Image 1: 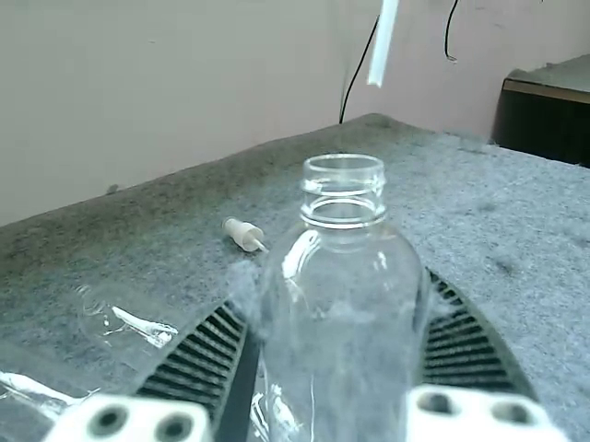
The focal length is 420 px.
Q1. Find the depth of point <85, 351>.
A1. Approximately 29.2 centimetres.

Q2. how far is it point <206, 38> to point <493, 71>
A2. Approximately 85.9 centimetres.

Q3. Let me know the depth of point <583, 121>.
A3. Approximately 125.4 centimetres.

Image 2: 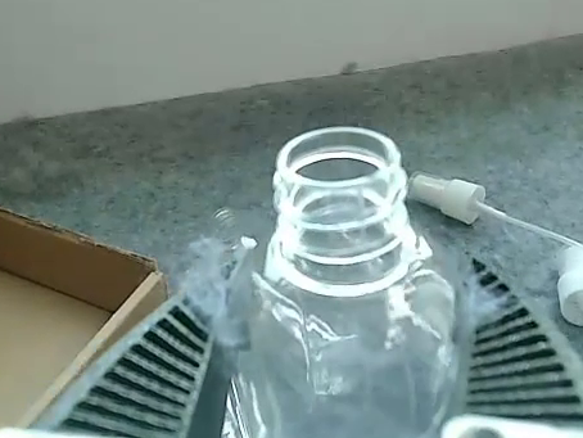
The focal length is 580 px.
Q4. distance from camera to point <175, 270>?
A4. Approximately 32.7 centimetres.

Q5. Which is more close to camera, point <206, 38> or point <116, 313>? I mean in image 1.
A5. Point <116, 313>.

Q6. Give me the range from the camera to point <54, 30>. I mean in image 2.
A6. Approximately 42.4 centimetres.

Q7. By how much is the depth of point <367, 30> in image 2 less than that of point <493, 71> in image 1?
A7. 59.2 centimetres.

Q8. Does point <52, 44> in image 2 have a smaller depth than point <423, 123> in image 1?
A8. Yes.

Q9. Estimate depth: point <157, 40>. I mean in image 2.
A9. Approximately 45.1 centimetres.

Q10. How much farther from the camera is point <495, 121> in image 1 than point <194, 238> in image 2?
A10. 84.9 centimetres.

